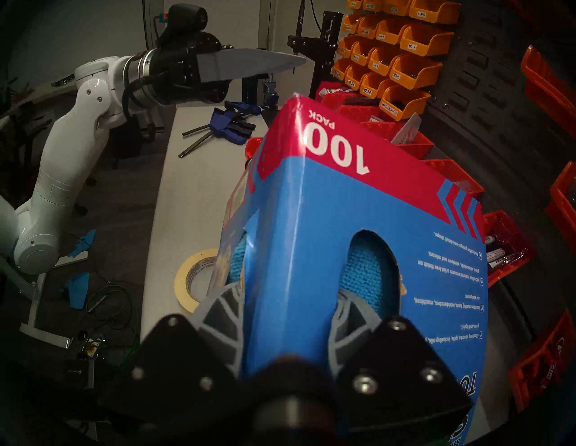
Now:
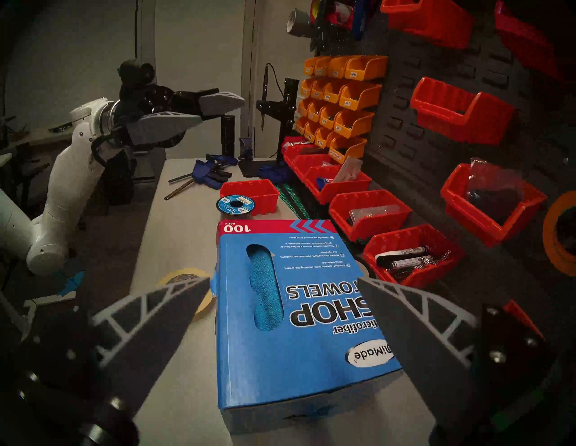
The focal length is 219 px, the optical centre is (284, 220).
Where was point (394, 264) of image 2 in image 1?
hidden
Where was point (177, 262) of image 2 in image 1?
[199, 237]
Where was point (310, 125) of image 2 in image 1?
[353, 69]
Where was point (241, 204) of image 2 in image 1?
hidden
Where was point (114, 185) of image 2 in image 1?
[122, 137]
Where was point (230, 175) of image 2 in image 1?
[253, 127]
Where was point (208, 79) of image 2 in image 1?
[222, 17]
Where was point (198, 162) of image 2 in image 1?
[216, 111]
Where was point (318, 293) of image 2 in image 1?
hidden
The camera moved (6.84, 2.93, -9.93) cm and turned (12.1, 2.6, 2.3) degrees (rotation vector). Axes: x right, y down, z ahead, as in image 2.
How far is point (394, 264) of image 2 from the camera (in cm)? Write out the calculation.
In image 1: hidden, so can't triangulate
Depth: about 36.5 cm
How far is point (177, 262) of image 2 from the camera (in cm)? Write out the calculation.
In image 1: (199, 237)
Lens distortion: small
Without the rotation = (199, 237) rotated by (-12.1, -2.6, -2.3) degrees = (185, 290)
Parallax in y = 290 - 262 = 28 px
Pixels from centre = 290 - 220 = 70 px
Depth = (focal length * move down - pixels from centre * move ahead) / parallax = (219 * 2.93 - 70 * (-9.93)) / 28 = (641.67 - (-695.1)) / 28 = 1336.77 / 28 = 47.7 cm
